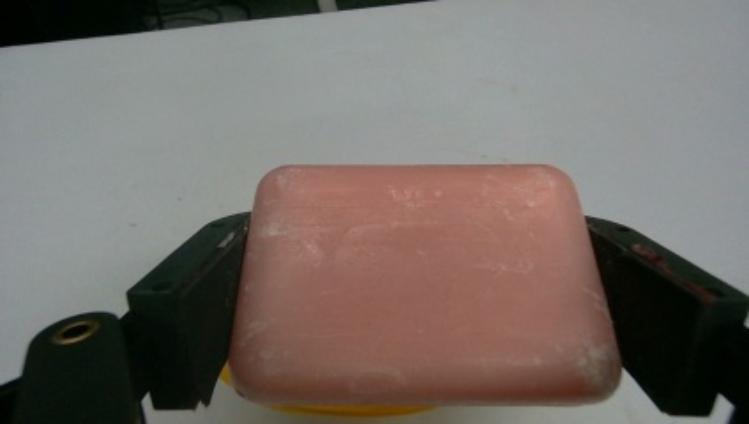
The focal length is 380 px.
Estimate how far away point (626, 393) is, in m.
0.17
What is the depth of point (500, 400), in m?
0.07
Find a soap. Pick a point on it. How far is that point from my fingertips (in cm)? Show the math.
Where the fingertips would meet: pixel (407, 237), depth ≈ 11.4 cm
Soap: pixel (423, 297), depth ≈ 7.2 cm
Ahead = object depth - fingertip depth = 7.2 - 11.4 = -4.2 cm
Right of the fingertips ≈ -0.1 cm
Down from the fingertips ≈ 0.9 cm
Distance = √(ahead² + right² + down²) = √((-4.2)² + (-0.1)² + 0.9²) = 4.3 cm
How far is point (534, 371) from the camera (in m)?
0.07
